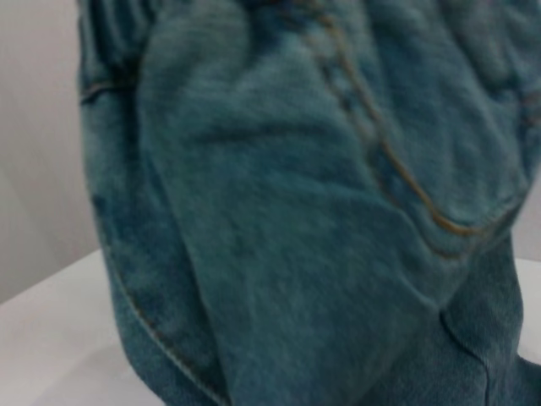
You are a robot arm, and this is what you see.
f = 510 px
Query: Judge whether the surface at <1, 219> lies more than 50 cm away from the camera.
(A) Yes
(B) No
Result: (A)
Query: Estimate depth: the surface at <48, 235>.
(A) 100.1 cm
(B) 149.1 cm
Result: (A)
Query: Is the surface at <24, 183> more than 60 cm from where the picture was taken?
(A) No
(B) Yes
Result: (B)
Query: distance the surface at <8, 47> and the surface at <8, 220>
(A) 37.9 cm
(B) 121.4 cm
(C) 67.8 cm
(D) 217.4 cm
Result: (A)
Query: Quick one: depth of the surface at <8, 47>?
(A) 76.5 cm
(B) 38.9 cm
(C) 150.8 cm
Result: (A)
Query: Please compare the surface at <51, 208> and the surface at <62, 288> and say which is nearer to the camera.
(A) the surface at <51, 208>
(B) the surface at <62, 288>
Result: (B)
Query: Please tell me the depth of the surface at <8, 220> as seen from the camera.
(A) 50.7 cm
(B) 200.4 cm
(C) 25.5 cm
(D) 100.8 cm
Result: (D)
